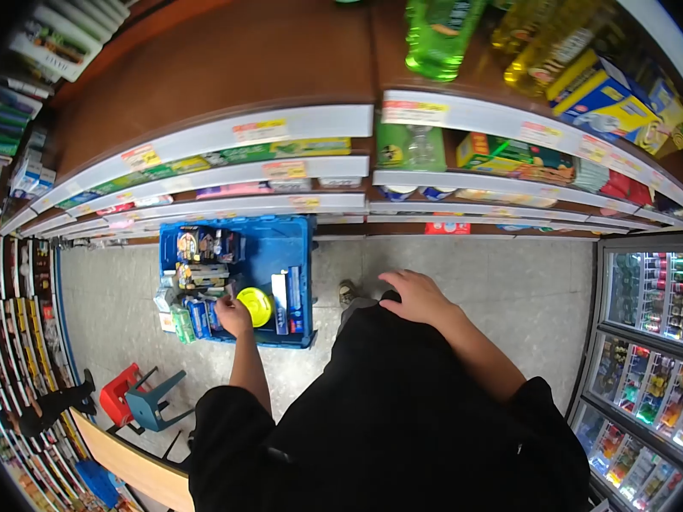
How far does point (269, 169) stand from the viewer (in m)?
0.408

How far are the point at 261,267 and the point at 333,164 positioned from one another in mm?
798

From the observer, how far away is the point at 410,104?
217 millimetres

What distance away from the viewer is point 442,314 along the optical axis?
0.434 m

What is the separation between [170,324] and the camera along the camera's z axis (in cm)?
78.2

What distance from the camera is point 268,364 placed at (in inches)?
65.66

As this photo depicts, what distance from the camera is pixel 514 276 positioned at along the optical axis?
151.7 cm

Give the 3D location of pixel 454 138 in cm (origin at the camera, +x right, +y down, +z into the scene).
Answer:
(22.6, -23.9, 45.4)

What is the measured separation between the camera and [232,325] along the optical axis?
639 mm

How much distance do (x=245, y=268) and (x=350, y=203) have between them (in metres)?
0.544

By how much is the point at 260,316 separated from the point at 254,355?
289 mm

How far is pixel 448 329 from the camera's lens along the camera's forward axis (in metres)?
0.426

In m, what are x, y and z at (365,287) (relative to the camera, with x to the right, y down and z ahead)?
(0.151, 0.196, 1.633)

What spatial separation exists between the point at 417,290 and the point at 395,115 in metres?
0.314

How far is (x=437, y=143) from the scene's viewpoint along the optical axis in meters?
0.433

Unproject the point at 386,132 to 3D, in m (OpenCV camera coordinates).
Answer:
(0.083, -0.233, 0.449)
